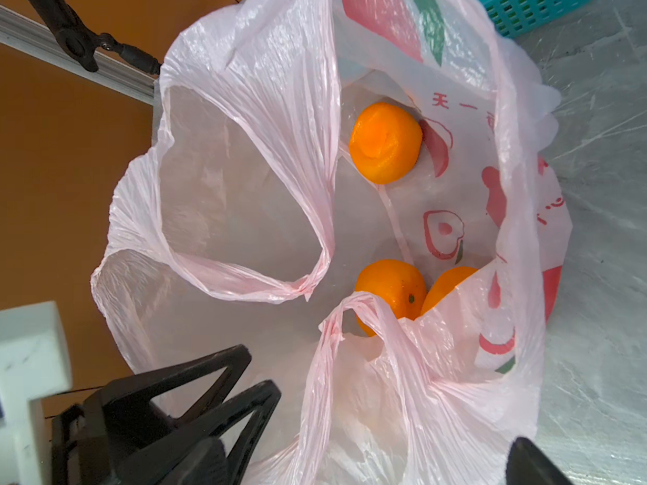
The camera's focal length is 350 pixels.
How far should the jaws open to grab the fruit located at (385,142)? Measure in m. Around 0.07 metres.
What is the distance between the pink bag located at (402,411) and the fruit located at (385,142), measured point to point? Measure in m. Around 0.24 metres.
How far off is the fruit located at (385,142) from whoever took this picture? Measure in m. Around 0.34 metres.
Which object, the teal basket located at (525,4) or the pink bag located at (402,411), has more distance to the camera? The teal basket.
